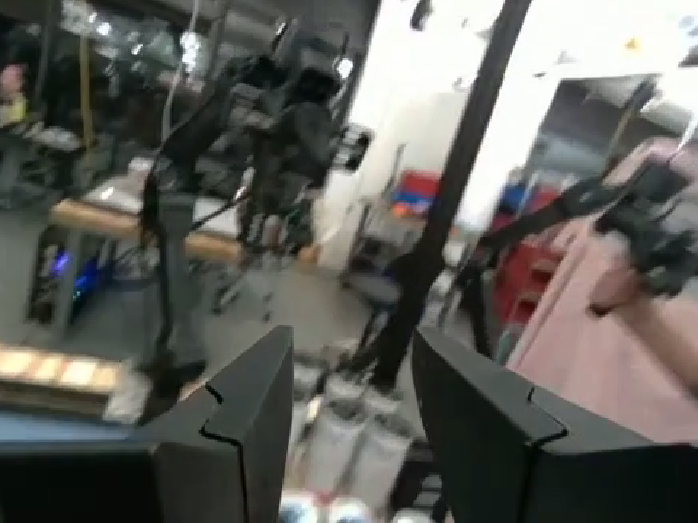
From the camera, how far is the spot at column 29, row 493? 0.03m
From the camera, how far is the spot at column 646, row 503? 0.04m
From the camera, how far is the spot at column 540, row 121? 4.13m
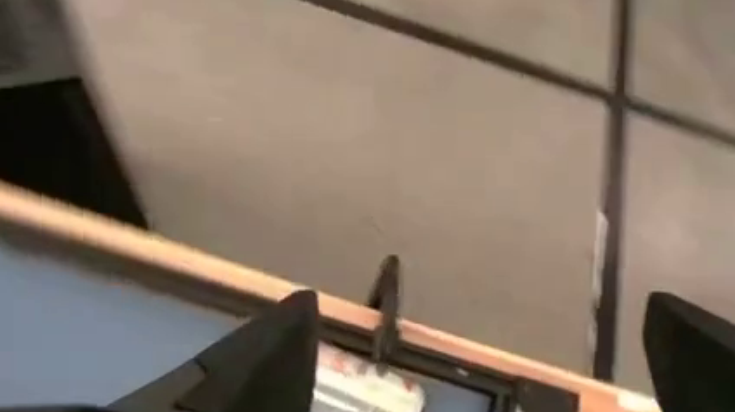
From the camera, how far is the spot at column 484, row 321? 1.29m
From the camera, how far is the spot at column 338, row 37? 1.68m
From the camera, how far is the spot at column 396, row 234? 1.38m
